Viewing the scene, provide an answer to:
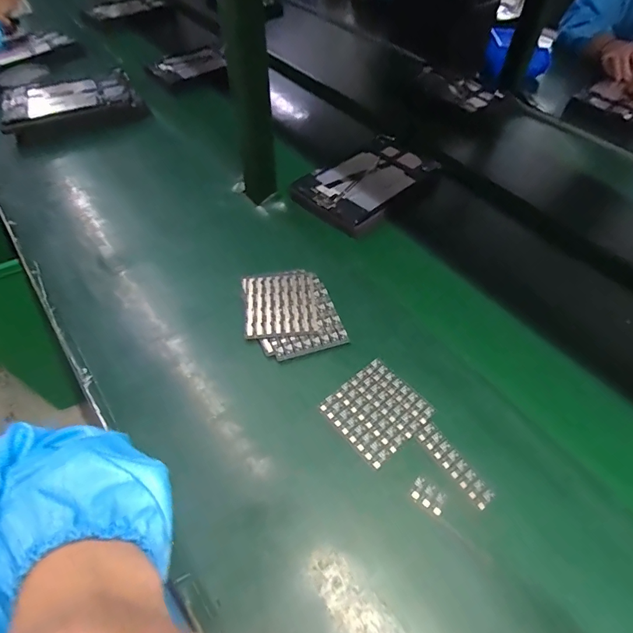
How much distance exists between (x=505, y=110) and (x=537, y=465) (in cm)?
81.6

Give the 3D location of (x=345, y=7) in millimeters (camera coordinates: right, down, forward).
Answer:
(97, -1041, 1356)

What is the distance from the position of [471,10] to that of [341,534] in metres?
1.218

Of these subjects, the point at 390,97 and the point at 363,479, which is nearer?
the point at 363,479

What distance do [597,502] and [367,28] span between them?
53.63 inches

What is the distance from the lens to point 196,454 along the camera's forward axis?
0.437m

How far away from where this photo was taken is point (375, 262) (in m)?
0.601

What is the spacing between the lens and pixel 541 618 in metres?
0.361

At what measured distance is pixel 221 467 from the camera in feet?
1.399

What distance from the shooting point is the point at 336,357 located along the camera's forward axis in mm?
502

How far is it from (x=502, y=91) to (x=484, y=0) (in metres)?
0.299

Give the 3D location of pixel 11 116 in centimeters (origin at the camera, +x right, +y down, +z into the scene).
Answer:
(-66.7, -43.8, 87.9)

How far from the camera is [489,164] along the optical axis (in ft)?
3.437

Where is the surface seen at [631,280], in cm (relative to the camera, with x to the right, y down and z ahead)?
(62.0, -7.2, 79.2)

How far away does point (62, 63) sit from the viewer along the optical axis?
111.6cm

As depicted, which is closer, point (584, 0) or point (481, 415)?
point (481, 415)

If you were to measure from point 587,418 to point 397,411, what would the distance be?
0.780 ft

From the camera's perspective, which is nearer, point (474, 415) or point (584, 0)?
point (474, 415)

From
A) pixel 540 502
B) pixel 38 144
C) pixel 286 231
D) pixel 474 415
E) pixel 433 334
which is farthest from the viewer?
pixel 38 144

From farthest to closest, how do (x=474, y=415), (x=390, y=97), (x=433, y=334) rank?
(x=390, y=97), (x=433, y=334), (x=474, y=415)

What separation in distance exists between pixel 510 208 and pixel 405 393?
61.7 centimetres

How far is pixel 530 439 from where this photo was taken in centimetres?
46.8

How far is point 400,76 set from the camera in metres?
1.211
